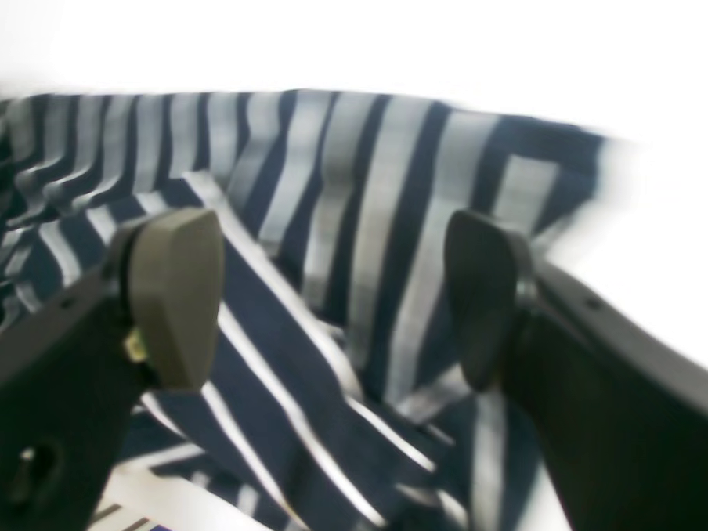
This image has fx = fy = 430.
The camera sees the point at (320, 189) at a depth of 8 in.
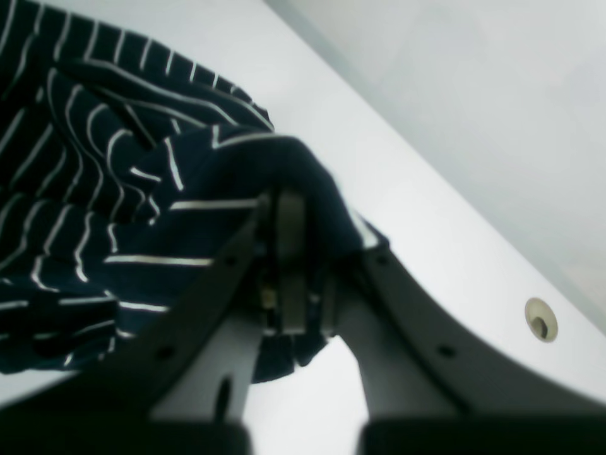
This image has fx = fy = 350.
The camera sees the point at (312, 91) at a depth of 20 in.
